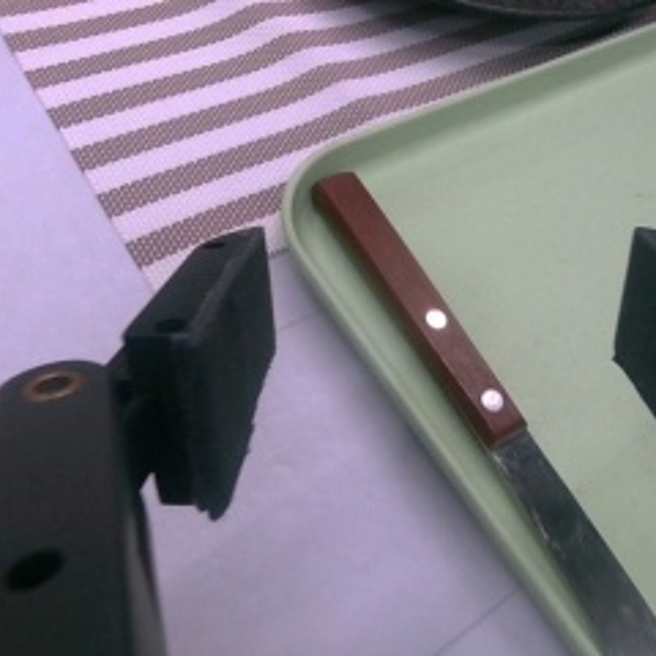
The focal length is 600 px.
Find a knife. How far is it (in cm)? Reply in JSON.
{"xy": [386, 255], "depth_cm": 17.8}
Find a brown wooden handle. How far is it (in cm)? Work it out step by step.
Pixel: (343, 198)
Opposite edges: (399, 319), (437, 293)
Apparent size = √((437 − 399)² + (319 − 293)²) = 46 px
Real size ≈ 1.4 cm
Distance from the camera = focal length × real size / apparent size = 600 × 1.4 / 46 = 18.3 cm
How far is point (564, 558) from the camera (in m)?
0.144
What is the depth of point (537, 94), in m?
0.227
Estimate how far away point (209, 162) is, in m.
0.200
